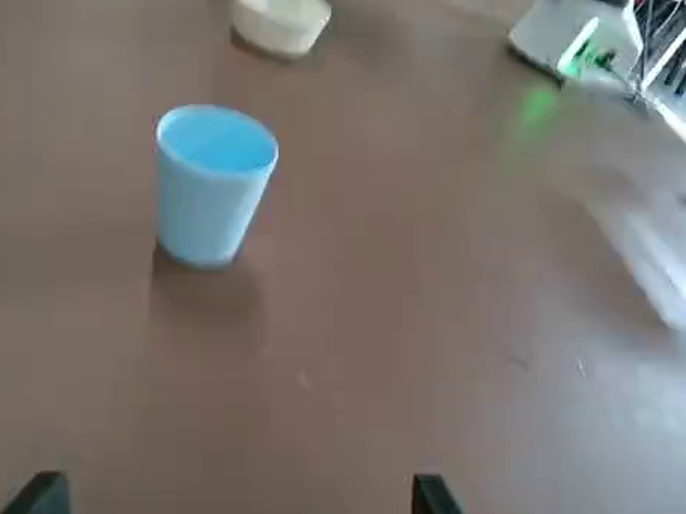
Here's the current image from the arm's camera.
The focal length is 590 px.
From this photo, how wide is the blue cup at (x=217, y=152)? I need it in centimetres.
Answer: 6.9
